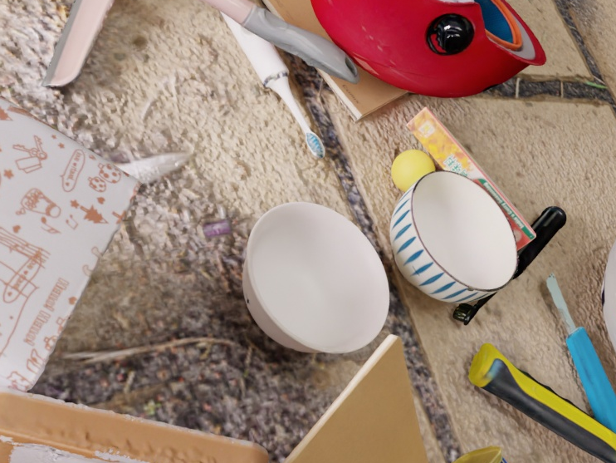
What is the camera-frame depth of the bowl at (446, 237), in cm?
66.4
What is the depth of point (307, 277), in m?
0.531
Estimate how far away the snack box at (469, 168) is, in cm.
72.6
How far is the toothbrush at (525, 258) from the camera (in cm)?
73.8
